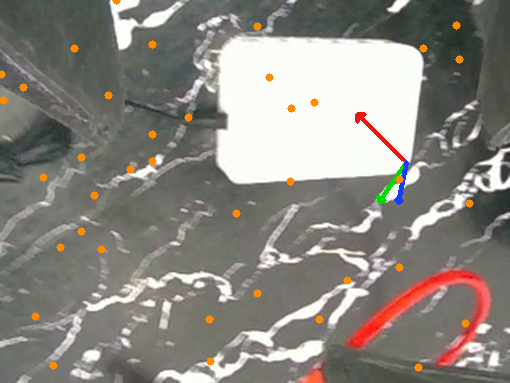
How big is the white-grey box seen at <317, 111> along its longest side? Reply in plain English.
10.5 centimeters, roughly.
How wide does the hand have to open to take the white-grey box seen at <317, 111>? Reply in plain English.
7.1 centimeters, roughly.
